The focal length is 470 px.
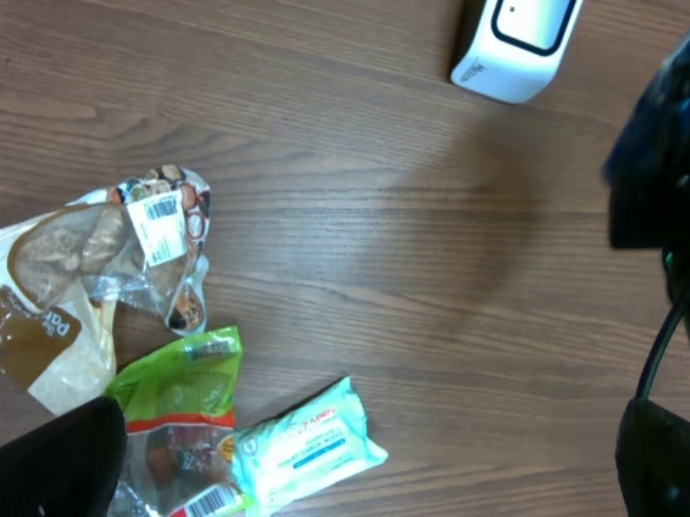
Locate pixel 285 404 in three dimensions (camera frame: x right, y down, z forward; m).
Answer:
(-0.054, 0.133, 0.429)

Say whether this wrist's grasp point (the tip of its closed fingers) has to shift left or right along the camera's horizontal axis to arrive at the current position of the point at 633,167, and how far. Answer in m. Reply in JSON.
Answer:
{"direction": "right", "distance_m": 0.164}

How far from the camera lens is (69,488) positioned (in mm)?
83

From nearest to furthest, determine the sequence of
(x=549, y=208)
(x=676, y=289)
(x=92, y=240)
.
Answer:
(x=676, y=289) < (x=92, y=240) < (x=549, y=208)

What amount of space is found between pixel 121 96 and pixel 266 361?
0.859ft

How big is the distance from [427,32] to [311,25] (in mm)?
119

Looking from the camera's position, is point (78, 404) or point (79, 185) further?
point (79, 185)

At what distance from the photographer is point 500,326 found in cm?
47.7

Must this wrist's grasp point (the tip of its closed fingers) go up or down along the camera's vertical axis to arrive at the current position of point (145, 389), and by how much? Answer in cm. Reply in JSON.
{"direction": "down", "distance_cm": 6.9}

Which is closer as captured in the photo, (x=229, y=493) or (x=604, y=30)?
(x=229, y=493)

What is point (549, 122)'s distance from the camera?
19.50 inches

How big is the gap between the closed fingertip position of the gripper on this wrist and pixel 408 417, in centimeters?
38.3

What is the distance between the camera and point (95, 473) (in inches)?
3.45

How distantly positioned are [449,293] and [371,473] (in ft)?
0.62

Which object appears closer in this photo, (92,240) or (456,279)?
(92,240)

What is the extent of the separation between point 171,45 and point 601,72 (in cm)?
45.3

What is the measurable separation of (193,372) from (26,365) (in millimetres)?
116

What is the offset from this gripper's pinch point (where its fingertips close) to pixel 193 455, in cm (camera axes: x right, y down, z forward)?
(-12.4, 12.4, 28.0)

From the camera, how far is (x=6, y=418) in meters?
0.38

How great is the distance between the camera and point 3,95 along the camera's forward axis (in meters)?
0.39

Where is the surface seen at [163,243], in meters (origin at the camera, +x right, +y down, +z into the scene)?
(-0.135, -0.011, 0.352)

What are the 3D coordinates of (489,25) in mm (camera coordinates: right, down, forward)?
(129, -208, 408)

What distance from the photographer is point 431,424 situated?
1.505 feet

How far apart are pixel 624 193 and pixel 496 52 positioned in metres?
0.21

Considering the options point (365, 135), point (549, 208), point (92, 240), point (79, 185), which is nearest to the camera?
point (92, 240)

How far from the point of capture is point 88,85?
0.40 meters

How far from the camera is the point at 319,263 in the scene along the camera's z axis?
43.8cm
